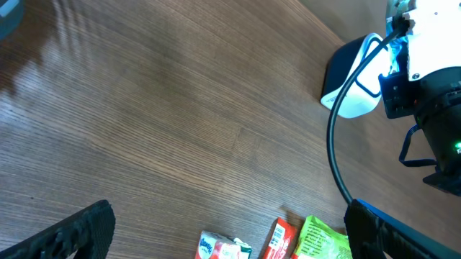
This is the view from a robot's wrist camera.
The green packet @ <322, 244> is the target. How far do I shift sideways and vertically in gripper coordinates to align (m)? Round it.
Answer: To line the gripper up with the green packet @ <322, 244> in its own frame, it should move 0.14 meters right and 0.23 meters down.
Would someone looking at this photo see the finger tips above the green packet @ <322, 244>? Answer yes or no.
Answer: Yes.
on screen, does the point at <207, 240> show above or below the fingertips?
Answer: In the photo, the point at <207, 240> is below the fingertips.
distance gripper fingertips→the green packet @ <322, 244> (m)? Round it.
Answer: Estimated at 0.31 meters.
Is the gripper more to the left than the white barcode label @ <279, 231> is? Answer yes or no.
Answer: Yes.
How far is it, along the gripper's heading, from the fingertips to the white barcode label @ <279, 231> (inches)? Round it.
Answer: The white barcode label @ <279, 231> is 7 inches ahead.
